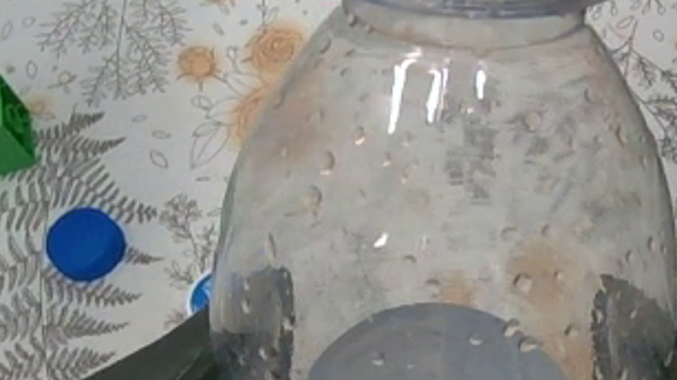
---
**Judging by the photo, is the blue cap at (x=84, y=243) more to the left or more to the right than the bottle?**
left

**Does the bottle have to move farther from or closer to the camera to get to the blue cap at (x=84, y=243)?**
farther

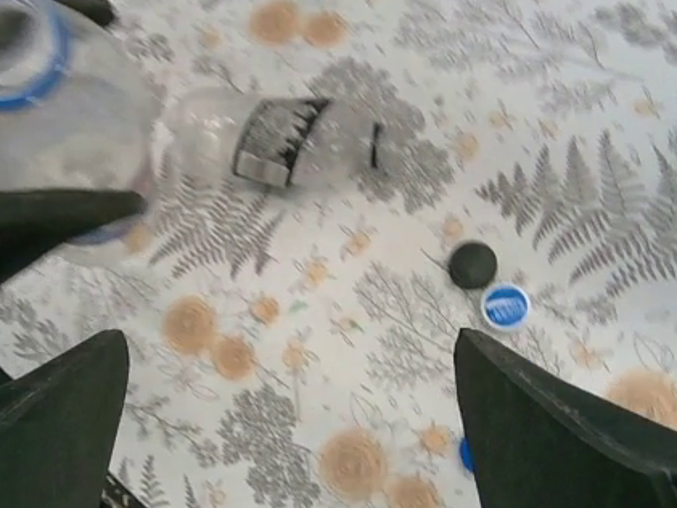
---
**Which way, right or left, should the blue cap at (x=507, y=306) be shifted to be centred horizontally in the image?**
left

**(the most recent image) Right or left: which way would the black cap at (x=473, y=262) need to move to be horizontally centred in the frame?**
left

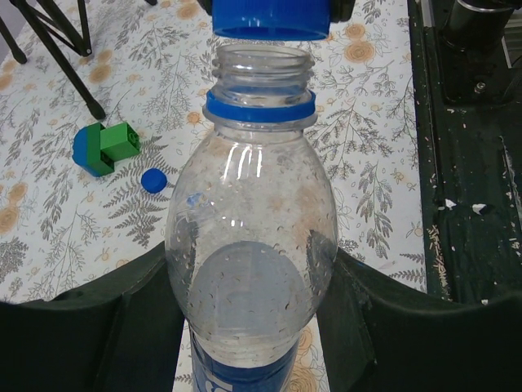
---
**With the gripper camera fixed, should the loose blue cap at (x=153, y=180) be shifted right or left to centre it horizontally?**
right

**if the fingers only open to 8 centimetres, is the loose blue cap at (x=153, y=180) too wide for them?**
no

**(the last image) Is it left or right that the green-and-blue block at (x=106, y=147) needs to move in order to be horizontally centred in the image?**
right

